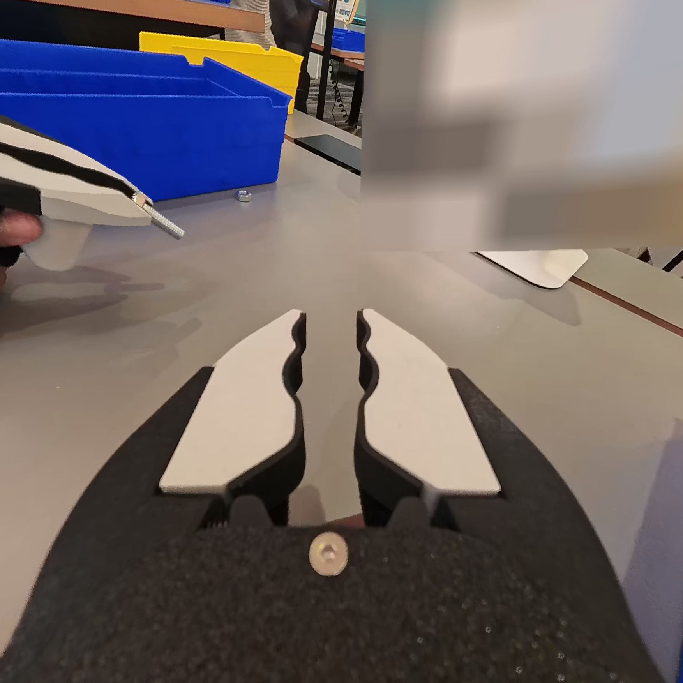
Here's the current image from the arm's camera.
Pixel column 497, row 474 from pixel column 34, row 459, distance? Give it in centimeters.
About 21.6 centimeters, straight-line.
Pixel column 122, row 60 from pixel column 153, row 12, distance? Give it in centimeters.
About 29.2 centimeters, straight-line.
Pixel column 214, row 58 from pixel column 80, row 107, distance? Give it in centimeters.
About 39.9 centimeters, straight-line.
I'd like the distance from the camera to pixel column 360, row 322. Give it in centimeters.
That's 11.8 centimeters.
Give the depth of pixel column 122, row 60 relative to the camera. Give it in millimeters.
Somewhere near 393 millimeters.
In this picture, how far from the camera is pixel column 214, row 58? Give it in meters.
Depth: 0.524 meters.
